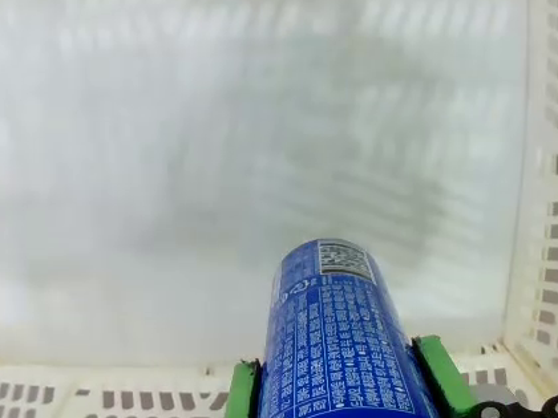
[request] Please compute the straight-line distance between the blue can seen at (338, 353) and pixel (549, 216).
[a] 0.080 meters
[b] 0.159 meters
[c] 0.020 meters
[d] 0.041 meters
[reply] [b] 0.159 meters
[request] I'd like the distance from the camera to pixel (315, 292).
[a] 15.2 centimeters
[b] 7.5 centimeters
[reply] [a] 15.2 centimeters
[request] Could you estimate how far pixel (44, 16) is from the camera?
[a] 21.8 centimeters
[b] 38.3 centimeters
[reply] [a] 21.8 centimeters
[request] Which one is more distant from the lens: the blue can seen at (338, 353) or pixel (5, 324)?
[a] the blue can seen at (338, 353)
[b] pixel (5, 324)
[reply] [b] pixel (5, 324)
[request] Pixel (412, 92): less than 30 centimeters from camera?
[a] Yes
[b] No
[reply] [a] Yes
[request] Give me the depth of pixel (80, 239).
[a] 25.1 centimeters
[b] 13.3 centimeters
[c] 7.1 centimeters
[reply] [a] 25.1 centimeters
